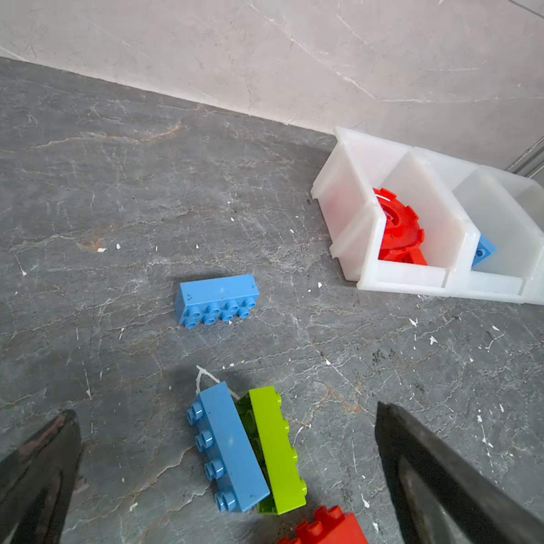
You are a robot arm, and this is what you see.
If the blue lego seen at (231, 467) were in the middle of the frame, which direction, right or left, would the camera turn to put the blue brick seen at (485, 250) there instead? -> Right.
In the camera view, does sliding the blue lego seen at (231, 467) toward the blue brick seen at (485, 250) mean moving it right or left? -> Right.
